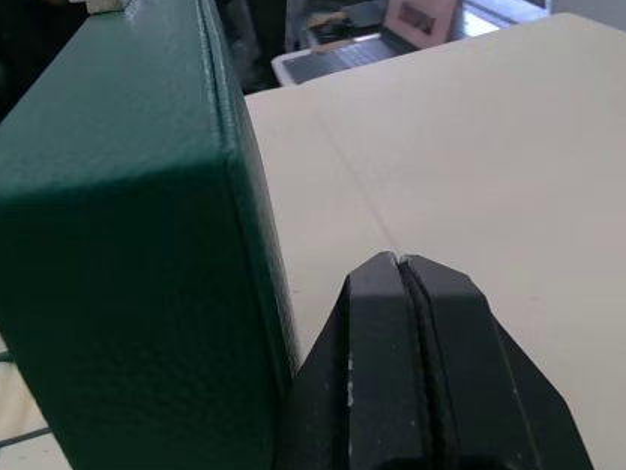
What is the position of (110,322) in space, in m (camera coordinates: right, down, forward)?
(-0.024, 0.010, 0.071)

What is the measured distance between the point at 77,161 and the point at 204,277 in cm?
2.0

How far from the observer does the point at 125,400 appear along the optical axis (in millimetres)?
77

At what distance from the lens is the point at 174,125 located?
0.245ft

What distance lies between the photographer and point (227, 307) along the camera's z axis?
7.1cm

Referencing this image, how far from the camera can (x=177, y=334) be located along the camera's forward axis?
7.2 centimetres

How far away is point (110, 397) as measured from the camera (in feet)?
0.251

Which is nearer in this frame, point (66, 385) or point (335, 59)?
point (66, 385)

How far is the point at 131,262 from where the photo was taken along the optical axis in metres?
0.068

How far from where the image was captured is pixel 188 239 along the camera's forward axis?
6.7cm

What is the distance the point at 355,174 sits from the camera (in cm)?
51.6

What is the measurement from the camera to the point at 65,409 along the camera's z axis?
7.8cm

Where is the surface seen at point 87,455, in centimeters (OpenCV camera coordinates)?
(-3.0, 3.0, 8.2)

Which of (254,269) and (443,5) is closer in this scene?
(254,269)

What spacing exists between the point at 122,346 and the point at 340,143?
1.698 feet

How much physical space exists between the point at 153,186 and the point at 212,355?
0.074ft

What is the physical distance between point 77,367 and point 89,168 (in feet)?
0.081

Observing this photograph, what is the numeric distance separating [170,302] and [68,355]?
0.015 m

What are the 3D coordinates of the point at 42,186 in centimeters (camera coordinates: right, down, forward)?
(-2.9, -0.5, 6.5)

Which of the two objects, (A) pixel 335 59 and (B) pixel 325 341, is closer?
(B) pixel 325 341
